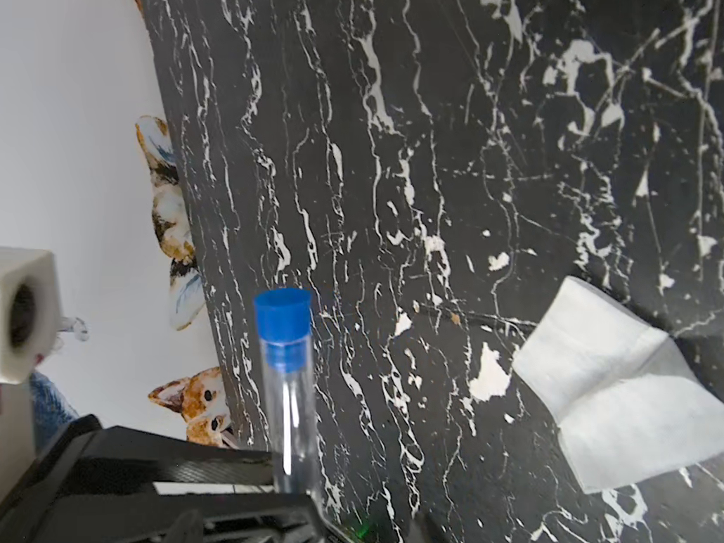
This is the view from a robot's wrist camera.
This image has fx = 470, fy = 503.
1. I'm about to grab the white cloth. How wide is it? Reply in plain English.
Measured across, the white cloth comes to 7.0 cm.
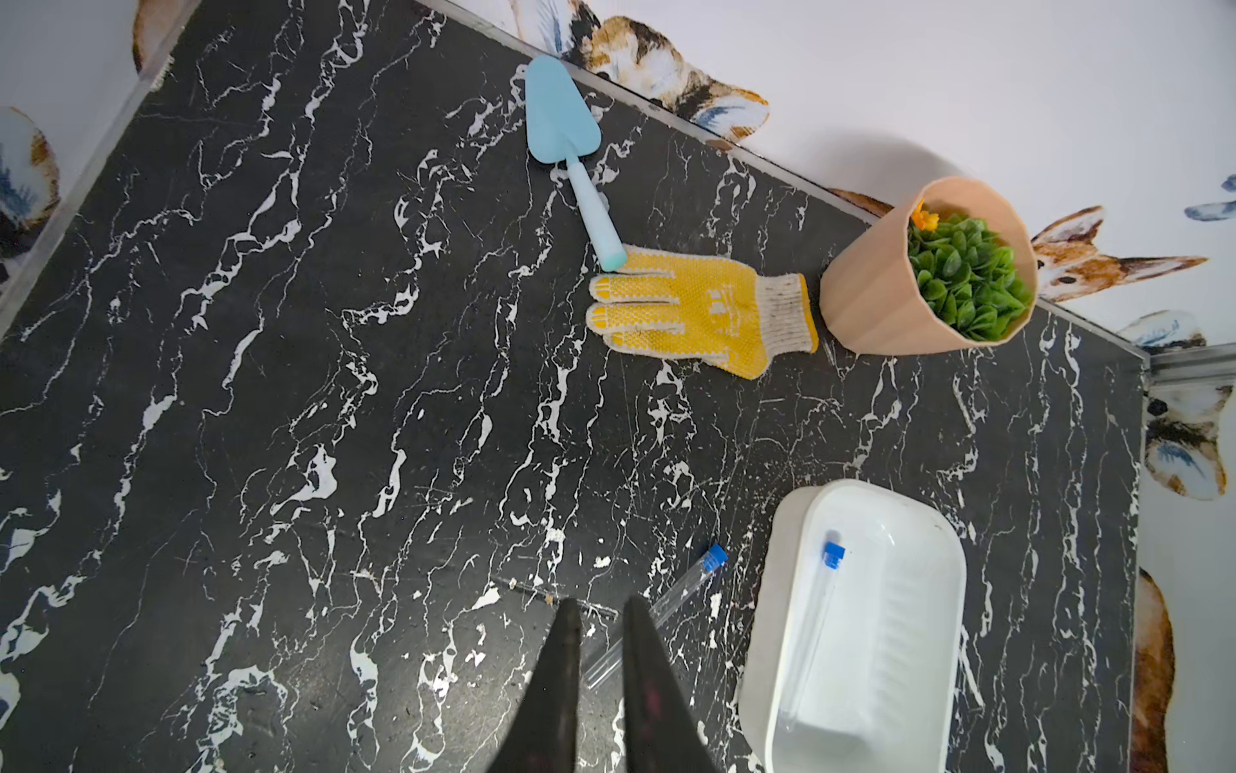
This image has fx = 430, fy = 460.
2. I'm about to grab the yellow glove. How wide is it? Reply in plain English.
Measured across, the yellow glove comes to 10.2 cm.
